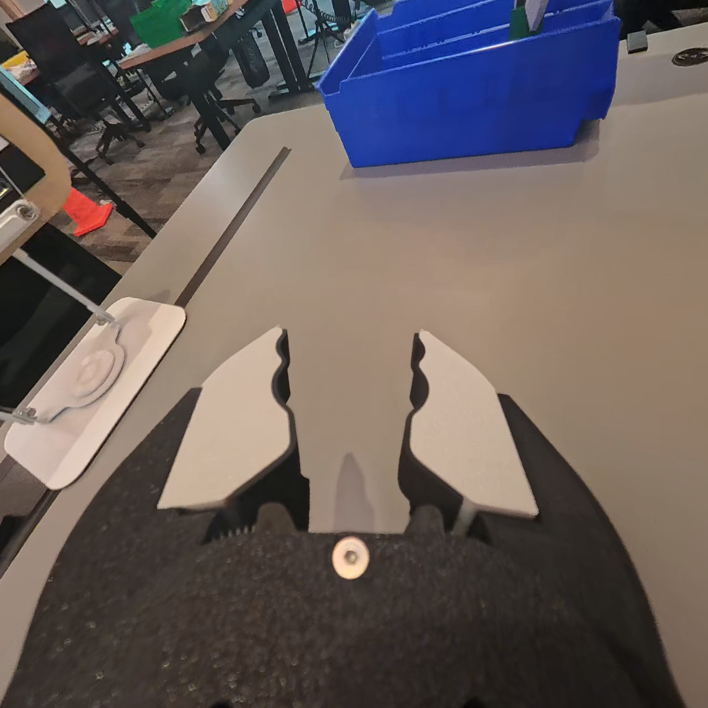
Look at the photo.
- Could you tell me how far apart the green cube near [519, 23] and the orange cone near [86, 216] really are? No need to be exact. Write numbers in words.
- three hundred thirty-six centimetres
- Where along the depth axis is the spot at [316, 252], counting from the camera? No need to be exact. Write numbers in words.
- thirty-six centimetres
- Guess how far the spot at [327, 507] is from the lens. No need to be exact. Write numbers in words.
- twenty-two centimetres
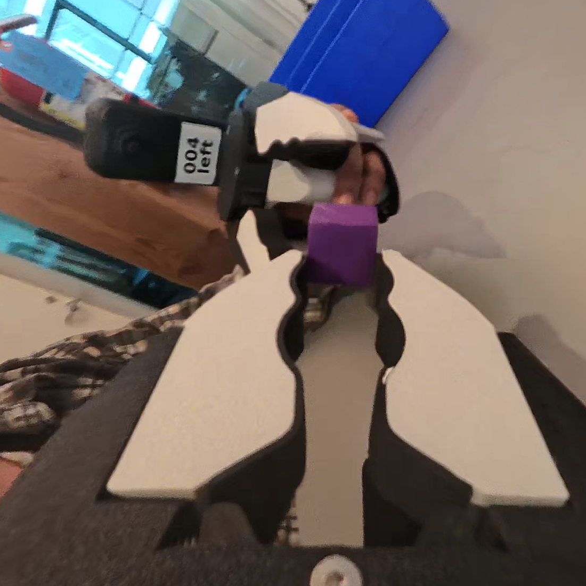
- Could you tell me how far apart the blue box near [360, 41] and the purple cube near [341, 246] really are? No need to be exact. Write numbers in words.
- forty-three centimetres
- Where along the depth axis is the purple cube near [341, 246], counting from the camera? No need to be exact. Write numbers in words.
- thirteen centimetres
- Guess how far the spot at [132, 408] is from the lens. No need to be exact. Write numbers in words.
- eight centimetres
